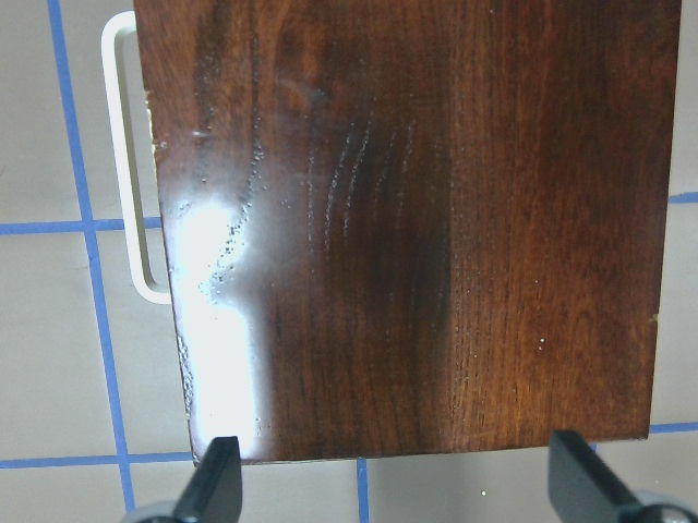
Tell me the distance from the viewpoint to the white handle. In m, please. Leave out the unit.
0.307
Does reaching the white handle mean moving the hand left or right?
left
by how far is the white handle above or below the gripper axis in the wrist cam image
In m, please.
up by 0.185
